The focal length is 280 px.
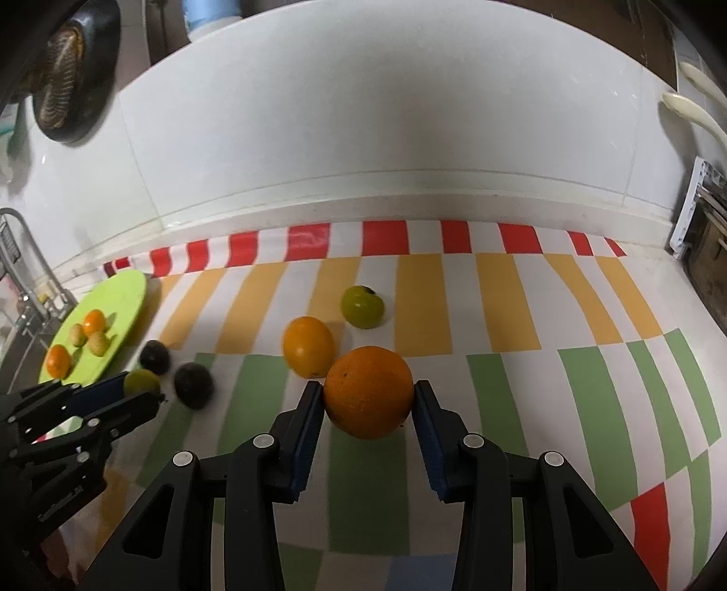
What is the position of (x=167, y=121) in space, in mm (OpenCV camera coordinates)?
(-210, -201, 184)

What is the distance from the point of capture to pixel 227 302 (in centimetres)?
22.7

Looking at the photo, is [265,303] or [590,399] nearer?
[590,399]

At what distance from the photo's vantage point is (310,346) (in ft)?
0.501

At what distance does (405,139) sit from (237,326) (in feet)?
0.712

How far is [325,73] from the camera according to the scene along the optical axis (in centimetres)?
17.2

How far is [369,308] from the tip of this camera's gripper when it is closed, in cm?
6.1

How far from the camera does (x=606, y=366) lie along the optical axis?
14.2cm

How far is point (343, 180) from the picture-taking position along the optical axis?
0.815 ft

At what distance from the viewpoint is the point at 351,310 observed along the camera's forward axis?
0.180 m

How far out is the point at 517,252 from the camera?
232 mm

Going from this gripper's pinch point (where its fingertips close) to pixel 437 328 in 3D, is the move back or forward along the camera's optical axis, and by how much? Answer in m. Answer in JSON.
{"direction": "forward", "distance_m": 0.056}

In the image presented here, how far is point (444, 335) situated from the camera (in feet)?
0.591

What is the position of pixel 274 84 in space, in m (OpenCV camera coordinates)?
(-0.083, -0.202, 0.176)

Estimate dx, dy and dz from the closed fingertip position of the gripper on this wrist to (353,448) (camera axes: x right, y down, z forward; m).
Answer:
(-0.008, 0.034, 0.005)

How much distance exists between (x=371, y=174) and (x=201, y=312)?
204 mm

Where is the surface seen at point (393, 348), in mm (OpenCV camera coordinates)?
(16, 23, 177)

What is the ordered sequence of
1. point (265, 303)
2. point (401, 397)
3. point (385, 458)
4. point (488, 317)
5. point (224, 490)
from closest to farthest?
point (224, 490) < point (401, 397) < point (385, 458) < point (488, 317) < point (265, 303)

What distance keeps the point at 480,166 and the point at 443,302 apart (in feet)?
0.483

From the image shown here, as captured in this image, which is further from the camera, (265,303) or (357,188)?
(357,188)

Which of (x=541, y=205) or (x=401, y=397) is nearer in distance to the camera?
(x=401, y=397)

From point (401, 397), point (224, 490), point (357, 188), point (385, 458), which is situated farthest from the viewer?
point (357, 188)

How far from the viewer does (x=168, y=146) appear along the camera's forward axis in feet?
0.676

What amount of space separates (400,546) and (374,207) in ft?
0.857

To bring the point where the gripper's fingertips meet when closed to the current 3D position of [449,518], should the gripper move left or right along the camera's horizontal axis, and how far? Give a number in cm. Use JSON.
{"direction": "right", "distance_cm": 3.7}

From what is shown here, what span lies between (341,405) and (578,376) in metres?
0.153

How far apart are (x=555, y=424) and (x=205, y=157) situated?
0.371 metres
